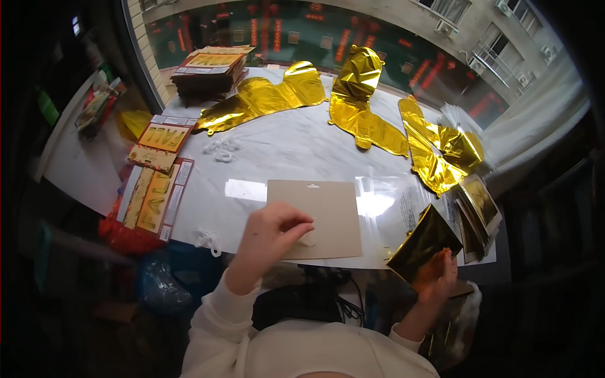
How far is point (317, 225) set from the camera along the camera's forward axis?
0.389m

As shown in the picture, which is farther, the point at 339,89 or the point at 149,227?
the point at 339,89

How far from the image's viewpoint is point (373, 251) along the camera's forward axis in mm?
390

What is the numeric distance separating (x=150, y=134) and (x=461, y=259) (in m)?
0.959

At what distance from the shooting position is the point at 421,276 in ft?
1.023

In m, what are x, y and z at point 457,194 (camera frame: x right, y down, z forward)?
(0.460, -0.020, 0.475)

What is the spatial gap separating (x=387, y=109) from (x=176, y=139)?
25.17 inches

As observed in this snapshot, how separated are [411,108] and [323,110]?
0.357 metres

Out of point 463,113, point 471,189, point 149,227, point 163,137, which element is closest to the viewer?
point 149,227

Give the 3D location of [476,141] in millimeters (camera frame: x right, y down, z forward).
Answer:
(585, -206, 464)

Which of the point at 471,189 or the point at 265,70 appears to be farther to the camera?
the point at 265,70

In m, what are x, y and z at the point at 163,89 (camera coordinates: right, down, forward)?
(-0.907, -0.694, 0.795)

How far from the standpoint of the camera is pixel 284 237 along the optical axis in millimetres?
268

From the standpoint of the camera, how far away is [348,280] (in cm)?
51.0

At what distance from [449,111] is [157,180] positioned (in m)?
0.940

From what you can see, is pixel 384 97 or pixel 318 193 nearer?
pixel 318 193

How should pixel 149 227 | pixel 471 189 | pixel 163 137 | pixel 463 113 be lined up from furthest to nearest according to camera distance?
pixel 463 113, pixel 471 189, pixel 163 137, pixel 149 227

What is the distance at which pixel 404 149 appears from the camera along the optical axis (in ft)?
1.630

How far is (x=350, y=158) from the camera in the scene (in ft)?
1.502

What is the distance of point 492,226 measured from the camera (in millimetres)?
389

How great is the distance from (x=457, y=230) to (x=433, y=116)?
0.446 m

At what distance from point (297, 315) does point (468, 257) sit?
0.516 m

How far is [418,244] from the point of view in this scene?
0.943ft
